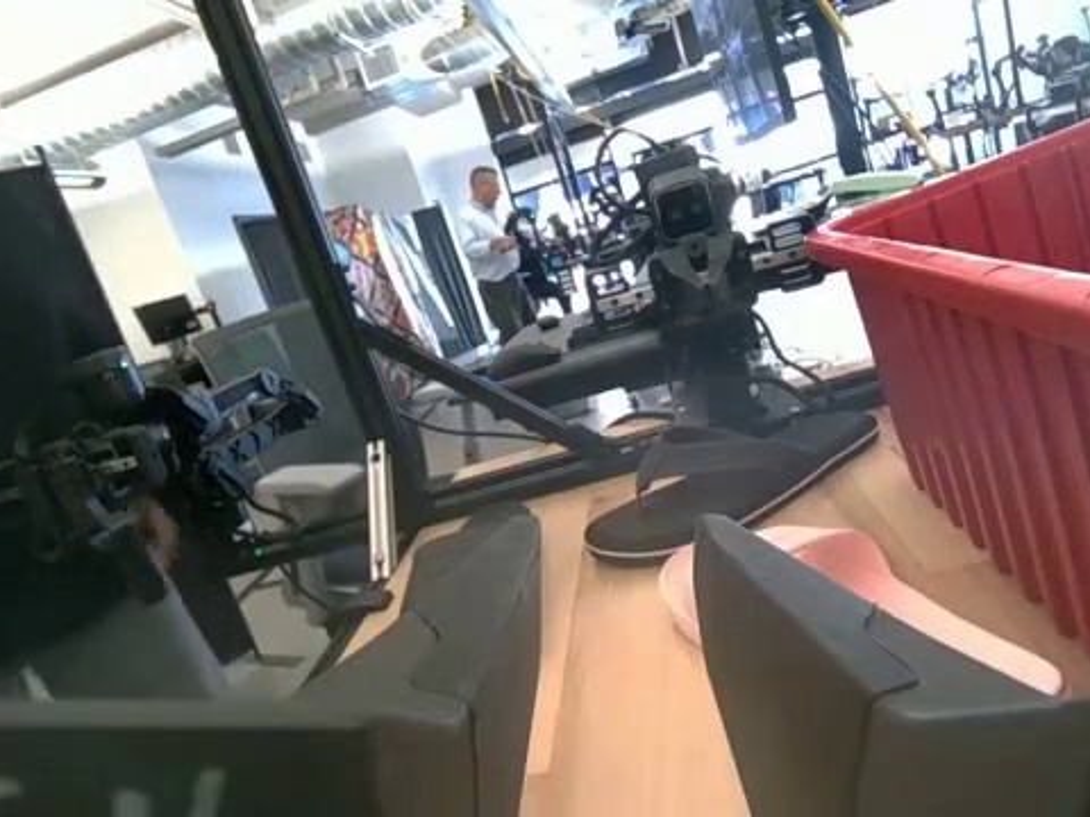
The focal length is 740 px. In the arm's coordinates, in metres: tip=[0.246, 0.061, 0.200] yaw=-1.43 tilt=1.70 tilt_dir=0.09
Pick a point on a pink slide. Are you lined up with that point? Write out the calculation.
Pink slide: pixel (843, 554)
Where the gripper would land if lowered vertically: below the picture
Offset right in the picture ≈ 0.096 m
Offset up in the picture ≈ 0.269 m
Picture right, in the arm's axes = (cos(yaw), sin(yaw)) = (cos(-1.43), sin(-1.43)) = (0.140, -0.990)
Picture up, in the arm's axes = (-sin(yaw), cos(yaw)) = (0.990, 0.140)
Move = offset right · picture right + offset up · picture up = 0.096 · (0.140, -0.990) + 0.269 · (0.990, 0.140) = (0.280, -0.057) m
Target = tip + move = (0.246, 0.061) + (0.280, -0.057) = (0.526, 0.004) m
Distance to move = √(0.280² + (-0.057)²) = 0.286 m
Lined up (within 0.02 m)? 0.286 ≥ 0.02, so no
